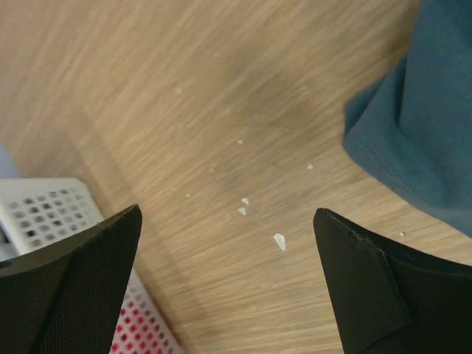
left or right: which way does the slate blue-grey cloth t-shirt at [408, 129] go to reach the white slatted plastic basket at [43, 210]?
left

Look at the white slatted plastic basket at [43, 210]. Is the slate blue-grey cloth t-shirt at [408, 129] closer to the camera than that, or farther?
closer

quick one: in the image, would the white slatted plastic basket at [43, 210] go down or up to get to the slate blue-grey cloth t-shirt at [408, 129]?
up

